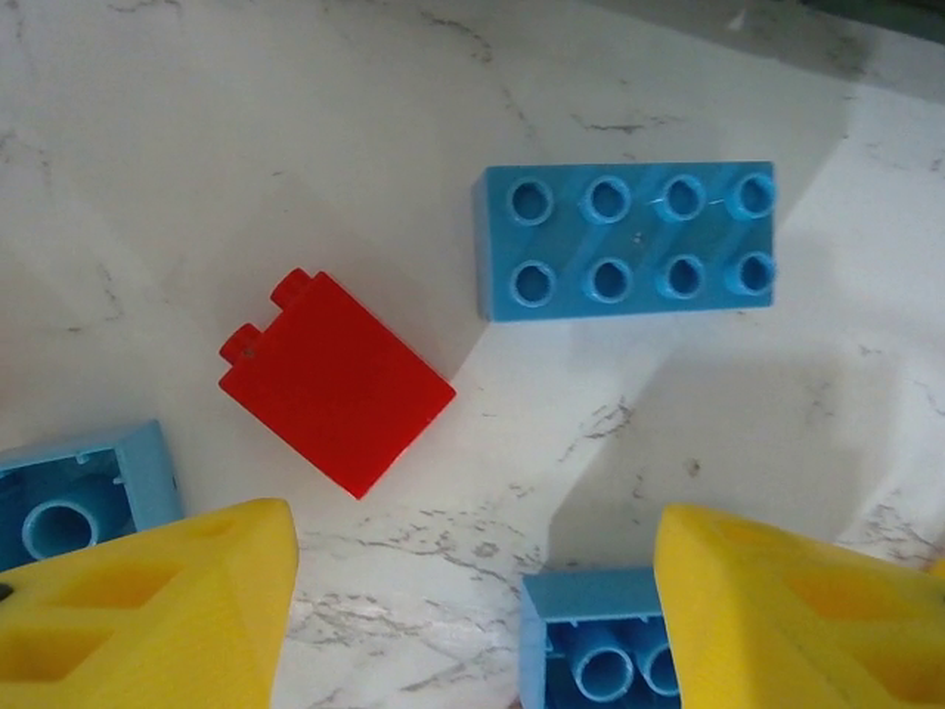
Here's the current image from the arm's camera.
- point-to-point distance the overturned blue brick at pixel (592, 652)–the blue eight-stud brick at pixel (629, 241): 89 mm
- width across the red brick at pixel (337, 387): 38 mm
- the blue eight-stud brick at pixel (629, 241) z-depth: 119 mm
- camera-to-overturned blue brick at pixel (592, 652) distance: 126 mm
